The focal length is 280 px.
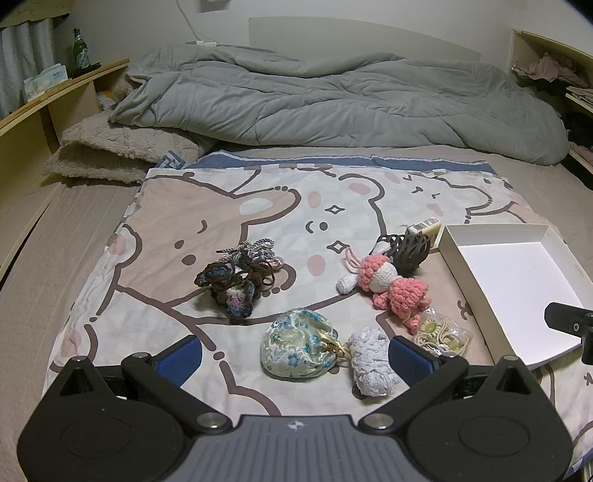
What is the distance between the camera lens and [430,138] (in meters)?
0.819

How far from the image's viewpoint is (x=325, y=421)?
0.057 m

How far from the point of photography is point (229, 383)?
293 millimetres

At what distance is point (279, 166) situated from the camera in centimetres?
62.8

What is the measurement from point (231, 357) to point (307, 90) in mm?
847

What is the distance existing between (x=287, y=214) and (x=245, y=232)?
0.088m

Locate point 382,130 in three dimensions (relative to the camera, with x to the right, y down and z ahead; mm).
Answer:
(259, -340, 793)

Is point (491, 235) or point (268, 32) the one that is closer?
point (491, 235)

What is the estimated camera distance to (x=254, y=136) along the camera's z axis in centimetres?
75.2

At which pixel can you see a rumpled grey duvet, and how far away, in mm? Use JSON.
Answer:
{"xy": [334, 98], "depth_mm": 836}

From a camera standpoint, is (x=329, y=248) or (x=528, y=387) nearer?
(x=528, y=387)

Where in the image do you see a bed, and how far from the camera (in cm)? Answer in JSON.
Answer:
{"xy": [87, 230], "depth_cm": 51.3}

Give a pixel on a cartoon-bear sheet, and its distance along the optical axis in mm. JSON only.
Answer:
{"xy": [228, 208], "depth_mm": 548}

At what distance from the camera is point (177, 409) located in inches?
2.33

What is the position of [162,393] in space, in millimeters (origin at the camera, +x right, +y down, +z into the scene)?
(-38, 42, 65)

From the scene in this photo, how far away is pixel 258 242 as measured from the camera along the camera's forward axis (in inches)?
17.00

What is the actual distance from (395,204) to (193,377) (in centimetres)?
48.0

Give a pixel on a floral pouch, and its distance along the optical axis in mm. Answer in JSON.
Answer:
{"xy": [296, 346], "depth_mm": 302}

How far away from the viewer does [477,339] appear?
32.4 cm

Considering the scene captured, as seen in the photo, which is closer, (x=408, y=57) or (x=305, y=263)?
(x=305, y=263)

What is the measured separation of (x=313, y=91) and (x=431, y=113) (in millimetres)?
395
